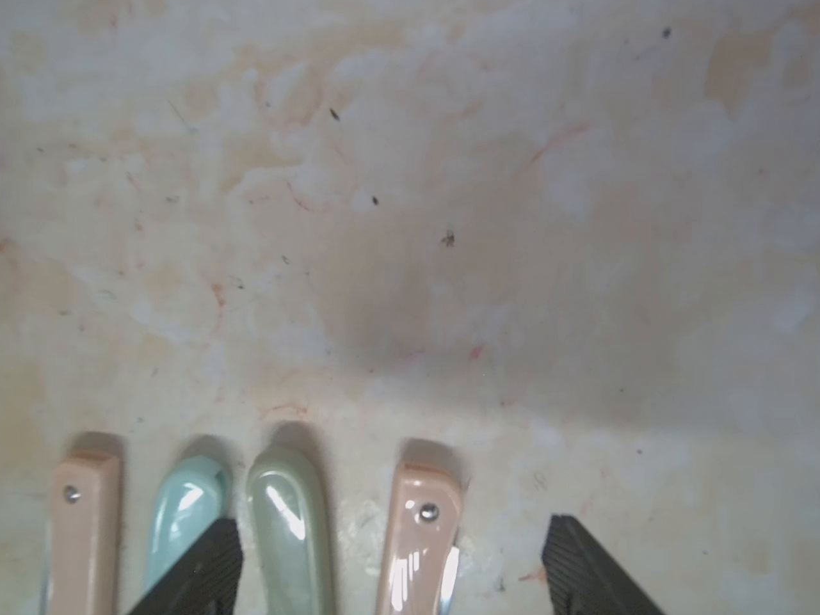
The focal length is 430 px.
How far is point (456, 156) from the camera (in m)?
0.15
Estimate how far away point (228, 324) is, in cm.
16.5
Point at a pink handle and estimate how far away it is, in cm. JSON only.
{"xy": [415, 539], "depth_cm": 15.0}
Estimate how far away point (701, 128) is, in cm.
14.2
